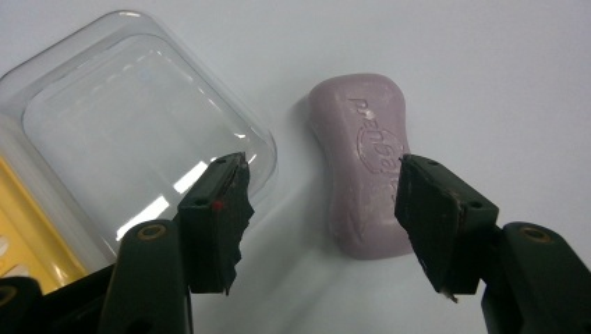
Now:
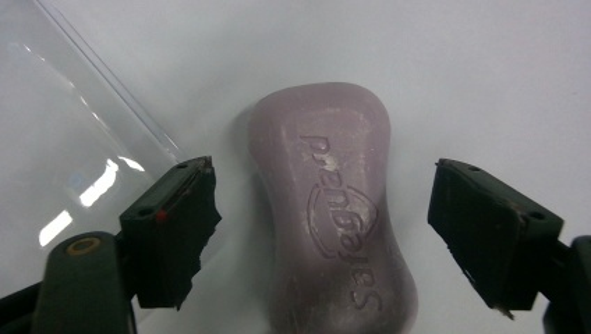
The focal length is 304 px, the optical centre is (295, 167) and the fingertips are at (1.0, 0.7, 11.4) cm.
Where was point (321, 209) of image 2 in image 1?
[366, 142]
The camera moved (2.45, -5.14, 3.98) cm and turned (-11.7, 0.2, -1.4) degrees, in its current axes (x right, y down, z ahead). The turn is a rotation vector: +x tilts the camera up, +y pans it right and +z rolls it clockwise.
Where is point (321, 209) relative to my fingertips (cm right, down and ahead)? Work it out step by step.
Same point in image 1: (366, 142)
Lens distortion: small
Corrected for the turn = (366, 142) rotated by (11.7, -0.2, 1.4) degrees = (369, 79)
Parallax in y = 79 − 209 = -130 px
Pixels from centre = 79 − 167 = -88 px
Depth = (focal length × move down − pixels from centre × move ahead) ÷ parallax = (304 × (-5.14) − (-88) × 3.98) ÷ (-130) = (-1562.56 − (-350.24)) ÷ (-130) = -1212.32 ÷ (-130) = 9.3 cm
Right of the camera = (x − centre x) × depth ÷ focal length = (321 − 295) × 9.3 ÷ 304 = 0.8 cm
Down from the camera = (y − centre y) × depth ÷ focal length = (209 − 167) × 9.3 ÷ 304 = 1.3 cm
From the fingertips = (right, down, depth) − fingertips = (0.8, 1.3, 9.3) − (1.0, 0.7, 11.4) = (-0.2, 0.6, -2.1) cm
Would the fingertips close on that exact spot? yes
